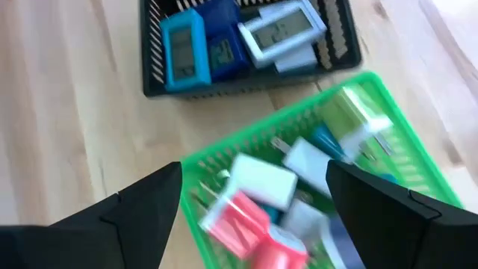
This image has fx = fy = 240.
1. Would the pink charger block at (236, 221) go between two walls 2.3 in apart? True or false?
true
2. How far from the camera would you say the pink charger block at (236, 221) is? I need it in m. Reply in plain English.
The camera is separated from the pink charger block at (236, 221) by 0.143 m.
